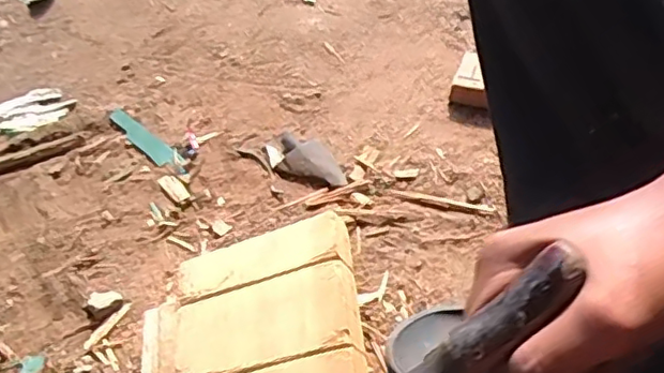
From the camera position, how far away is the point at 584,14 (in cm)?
37.4

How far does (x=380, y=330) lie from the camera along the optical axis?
55.8cm

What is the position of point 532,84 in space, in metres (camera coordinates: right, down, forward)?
(0.131, -0.067, 0.422)

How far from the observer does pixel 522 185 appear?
0.46 metres

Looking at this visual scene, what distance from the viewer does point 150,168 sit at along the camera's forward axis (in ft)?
2.32

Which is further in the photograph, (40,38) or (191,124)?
(40,38)

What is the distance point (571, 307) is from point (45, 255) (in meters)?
0.55

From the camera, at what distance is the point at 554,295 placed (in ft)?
0.75

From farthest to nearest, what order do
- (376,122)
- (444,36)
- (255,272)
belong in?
(444,36) → (376,122) → (255,272)

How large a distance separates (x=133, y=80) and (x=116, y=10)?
0.14 metres

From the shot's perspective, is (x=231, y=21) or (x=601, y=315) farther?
(x=231, y=21)

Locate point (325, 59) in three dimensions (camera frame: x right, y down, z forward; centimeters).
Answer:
(-0.9, -15.5, 79.4)

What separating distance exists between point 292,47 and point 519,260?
0.61 metres

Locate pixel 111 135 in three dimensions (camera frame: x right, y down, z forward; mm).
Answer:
(-251, -58, 740)

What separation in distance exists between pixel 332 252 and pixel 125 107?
44.0 centimetres

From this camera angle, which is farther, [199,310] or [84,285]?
[84,285]

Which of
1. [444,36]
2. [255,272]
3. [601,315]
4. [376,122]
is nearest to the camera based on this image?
[601,315]

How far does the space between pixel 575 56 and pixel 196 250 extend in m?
0.39

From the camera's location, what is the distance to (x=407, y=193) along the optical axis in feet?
2.15

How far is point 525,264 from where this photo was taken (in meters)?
0.24

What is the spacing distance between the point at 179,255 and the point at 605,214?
45.8 cm

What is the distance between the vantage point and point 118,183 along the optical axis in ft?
2.28

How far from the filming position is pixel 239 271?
1.480 feet
